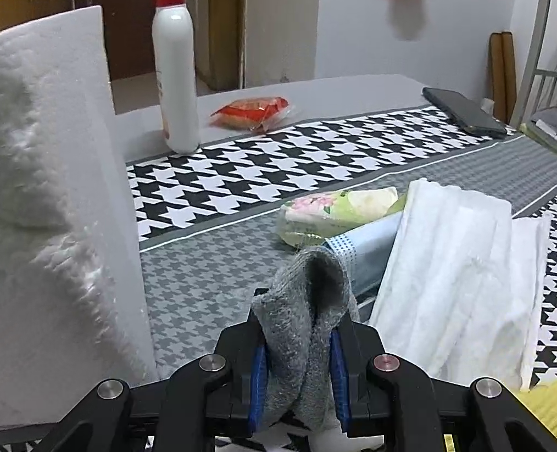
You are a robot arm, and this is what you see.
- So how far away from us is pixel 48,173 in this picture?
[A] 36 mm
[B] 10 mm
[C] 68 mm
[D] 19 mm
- C
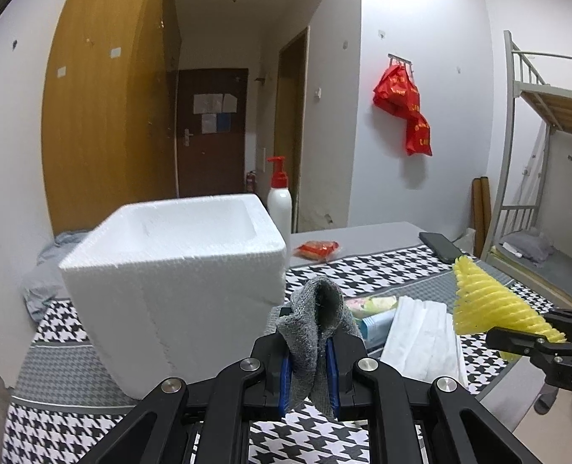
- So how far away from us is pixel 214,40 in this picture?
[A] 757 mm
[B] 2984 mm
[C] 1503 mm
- B
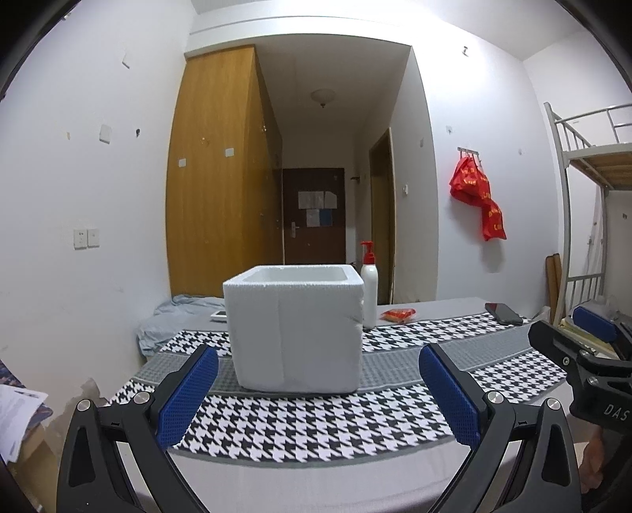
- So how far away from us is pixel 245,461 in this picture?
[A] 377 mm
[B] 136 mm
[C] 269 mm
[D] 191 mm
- D
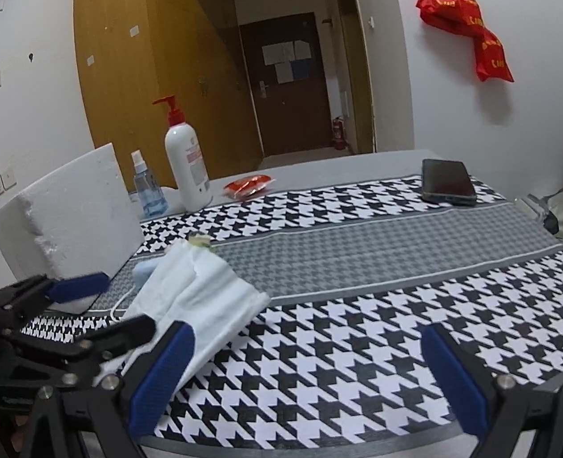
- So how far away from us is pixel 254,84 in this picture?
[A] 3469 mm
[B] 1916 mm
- A
